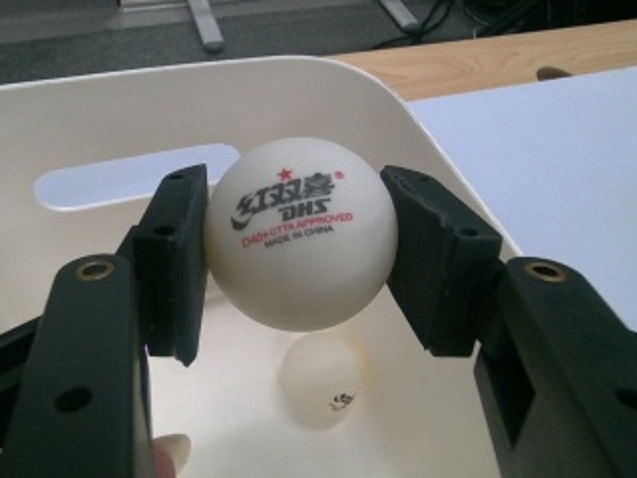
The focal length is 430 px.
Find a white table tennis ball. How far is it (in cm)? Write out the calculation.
Pixel: (299, 218)
Edges: (300, 138), (300, 329)
Size in the image = 329 − 138 = 191 px
Physical size ≈ 4.5 cm
Depth = focal length × physical size / size in the image = 430 × 4.5 / 191 = 10.1 cm
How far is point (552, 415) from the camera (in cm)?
5.5
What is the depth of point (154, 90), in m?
0.15
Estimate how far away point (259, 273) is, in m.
0.09
